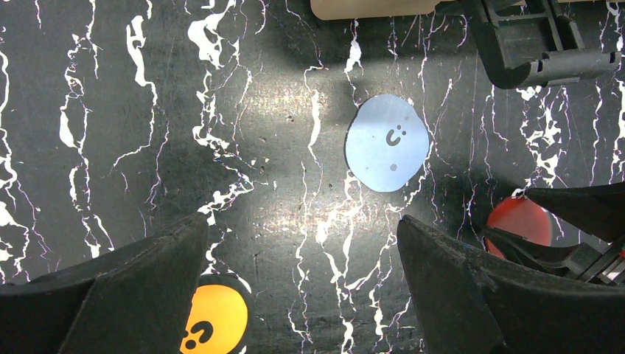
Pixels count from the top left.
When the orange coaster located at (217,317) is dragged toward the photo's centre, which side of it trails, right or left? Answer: left
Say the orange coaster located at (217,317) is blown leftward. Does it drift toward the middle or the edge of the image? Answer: the edge
